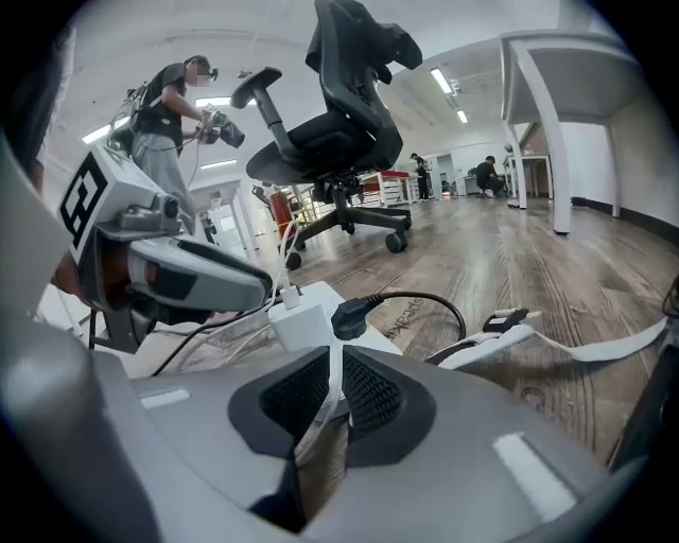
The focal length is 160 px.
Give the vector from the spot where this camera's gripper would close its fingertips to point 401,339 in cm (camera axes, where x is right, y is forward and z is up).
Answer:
(7.8, 6.3, -3.0)

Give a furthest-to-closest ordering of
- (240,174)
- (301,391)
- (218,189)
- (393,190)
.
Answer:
(240,174), (393,190), (218,189), (301,391)

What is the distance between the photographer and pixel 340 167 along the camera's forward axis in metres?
0.55

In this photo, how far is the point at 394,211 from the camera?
72.9 cm

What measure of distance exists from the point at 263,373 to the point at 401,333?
161mm

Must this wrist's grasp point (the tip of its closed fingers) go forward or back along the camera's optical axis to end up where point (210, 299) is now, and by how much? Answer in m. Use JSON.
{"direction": "back", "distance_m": 0.023}

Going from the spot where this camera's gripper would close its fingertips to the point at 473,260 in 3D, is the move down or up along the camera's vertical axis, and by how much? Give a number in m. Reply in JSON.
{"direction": "up", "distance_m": 0.071}

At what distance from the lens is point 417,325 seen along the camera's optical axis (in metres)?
0.18

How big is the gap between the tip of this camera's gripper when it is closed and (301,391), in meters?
0.04

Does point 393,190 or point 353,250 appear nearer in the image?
point 353,250

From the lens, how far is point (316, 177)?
2.062 ft

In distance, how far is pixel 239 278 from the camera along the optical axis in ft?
0.31

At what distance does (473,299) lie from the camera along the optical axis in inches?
7.54

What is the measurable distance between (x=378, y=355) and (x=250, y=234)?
187.4 cm

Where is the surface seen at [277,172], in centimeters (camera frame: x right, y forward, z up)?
(-24.4, 54.5, 37.3)

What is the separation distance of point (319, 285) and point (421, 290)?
0.18m

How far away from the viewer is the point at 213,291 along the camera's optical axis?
8.4 centimetres

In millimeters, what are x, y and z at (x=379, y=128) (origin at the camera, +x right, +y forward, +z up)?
(118, 386, 422)

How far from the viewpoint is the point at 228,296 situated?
0.292ft

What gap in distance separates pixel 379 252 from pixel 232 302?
1.510 feet

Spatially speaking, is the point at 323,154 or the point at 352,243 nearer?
the point at 323,154

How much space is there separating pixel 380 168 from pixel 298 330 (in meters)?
0.62

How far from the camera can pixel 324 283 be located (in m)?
0.30

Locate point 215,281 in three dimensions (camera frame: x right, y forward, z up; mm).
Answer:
(-76, 84, -8)

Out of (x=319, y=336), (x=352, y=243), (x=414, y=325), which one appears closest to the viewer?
(x=319, y=336)

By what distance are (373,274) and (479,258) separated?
9.96 inches

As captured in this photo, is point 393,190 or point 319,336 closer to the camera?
point 319,336
